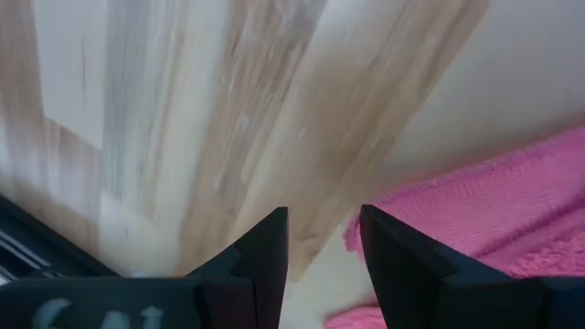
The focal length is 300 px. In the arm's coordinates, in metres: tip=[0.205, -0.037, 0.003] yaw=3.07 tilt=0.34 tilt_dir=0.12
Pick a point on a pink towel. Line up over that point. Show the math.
Pink towel: pixel (500, 209)
Going straight down, the gripper lands at: (334, 194)
Gap right in the picture ≈ 0.060 m
Gap up in the picture ≈ 0.007 m, after correcting for the viewing angle (in raw pixels, the point is below the landing spot)
Picture right, in the arm's axes = (cos(yaw), sin(yaw)) = (cos(3.07), sin(3.07)) = (-0.997, 0.072)
Picture up, in the arm's axes = (-sin(yaw), cos(yaw)) = (-0.072, -0.997)
Move = gap right * picture right + gap up * picture up = 0.060 * (-0.997, 0.072) + 0.007 * (-0.072, -0.997) = (-0.060, -0.003) m
Goal = tip + move = (0.205, -0.037) + (-0.060, -0.003) = (0.145, -0.040) m
Length of the move = sqrt((-0.060)^2 + (-0.003)^2) = 0.060 m
Lined up before moving (within 0.02 m)? 0.060 >= 0.02, so no
